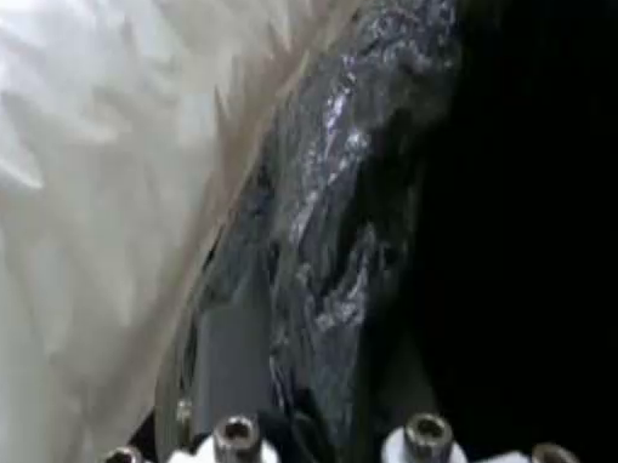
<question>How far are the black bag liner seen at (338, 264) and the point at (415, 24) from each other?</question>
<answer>The Euclidean distance from the black bag liner seen at (338, 264) to the point at (415, 24) measures 4.5 cm.</answer>
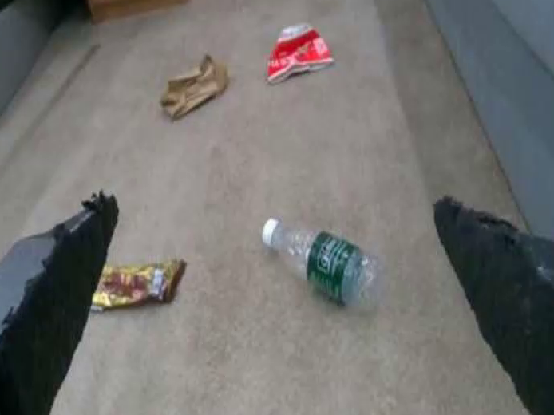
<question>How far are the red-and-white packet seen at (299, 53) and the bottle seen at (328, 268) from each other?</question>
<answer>The Euclidean distance from the red-and-white packet seen at (299, 53) to the bottle seen at (328, 268) measures 58.3 cm.</answer>
